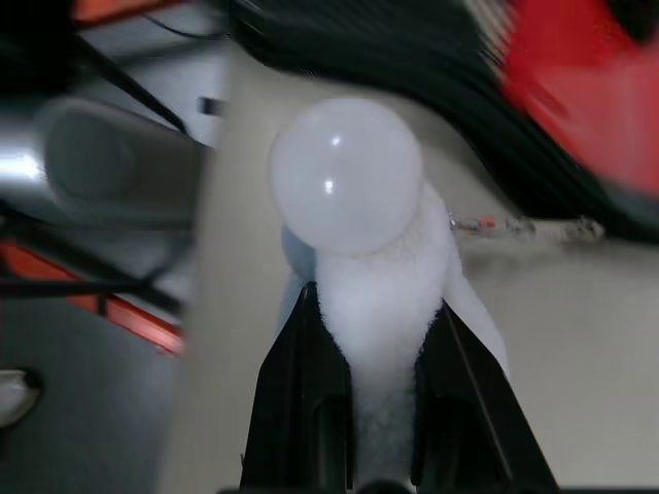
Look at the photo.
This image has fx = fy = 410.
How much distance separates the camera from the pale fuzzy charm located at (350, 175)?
6.7 cm
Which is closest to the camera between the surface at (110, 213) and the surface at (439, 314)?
the surface at (439, 314)
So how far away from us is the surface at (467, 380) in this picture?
6.2 cm
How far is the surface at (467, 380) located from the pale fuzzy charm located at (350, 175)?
3.7 cm
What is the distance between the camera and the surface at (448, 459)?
6.2 cm
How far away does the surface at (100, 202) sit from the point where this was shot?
29.2 cm
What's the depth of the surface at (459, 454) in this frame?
6.2 cm
